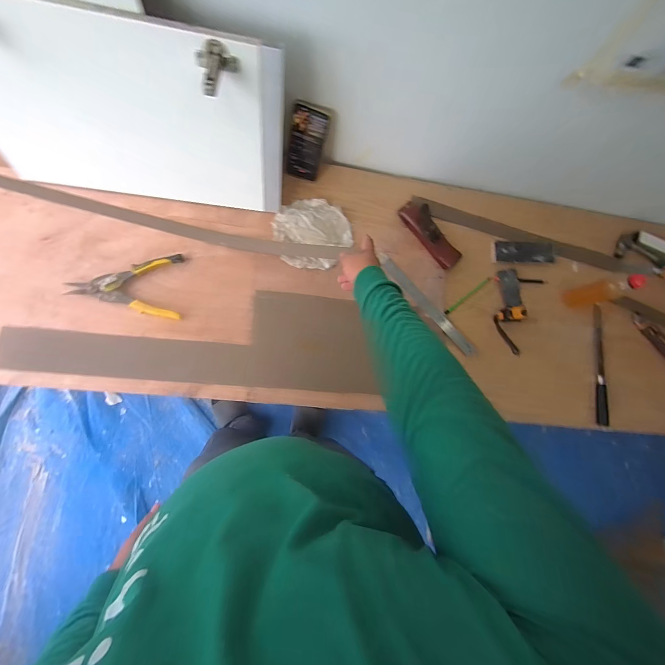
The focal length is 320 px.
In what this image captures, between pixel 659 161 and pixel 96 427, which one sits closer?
pixel 659 161

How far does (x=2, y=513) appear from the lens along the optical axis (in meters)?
1.141

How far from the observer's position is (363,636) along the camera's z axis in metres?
0.157

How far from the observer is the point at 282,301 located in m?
0.738

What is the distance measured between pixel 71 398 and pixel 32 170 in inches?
34.57

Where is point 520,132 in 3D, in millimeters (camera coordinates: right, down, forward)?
(426, -454, 724)

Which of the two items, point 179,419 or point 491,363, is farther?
point 179,419

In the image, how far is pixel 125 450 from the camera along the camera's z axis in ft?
3.977

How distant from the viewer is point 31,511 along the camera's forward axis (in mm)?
1158

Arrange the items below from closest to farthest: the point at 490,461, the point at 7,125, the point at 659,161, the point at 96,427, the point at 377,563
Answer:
1. the point at 377,563
2. the point at 490,461
3. the point at 7,125
4. the point at 659,161
5. the point at 96,427

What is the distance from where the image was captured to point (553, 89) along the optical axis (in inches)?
25.99

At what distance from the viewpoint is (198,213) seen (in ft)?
2.392

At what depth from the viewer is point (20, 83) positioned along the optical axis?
53.9 cm

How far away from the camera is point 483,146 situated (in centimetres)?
77.3

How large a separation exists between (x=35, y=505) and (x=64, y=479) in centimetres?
12.6

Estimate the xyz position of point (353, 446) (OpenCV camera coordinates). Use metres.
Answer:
(0.077, 0.423, 1.183)

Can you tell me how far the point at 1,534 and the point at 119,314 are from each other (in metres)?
1.133

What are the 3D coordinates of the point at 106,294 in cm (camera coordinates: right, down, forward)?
(-47.7, -8.0, 67.2)

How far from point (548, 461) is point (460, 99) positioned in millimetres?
1484

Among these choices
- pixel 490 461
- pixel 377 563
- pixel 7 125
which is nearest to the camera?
pixel 377 563

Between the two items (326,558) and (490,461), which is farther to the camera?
(490,461)

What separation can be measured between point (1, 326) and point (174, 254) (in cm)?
37.0

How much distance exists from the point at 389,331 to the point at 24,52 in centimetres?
72.5
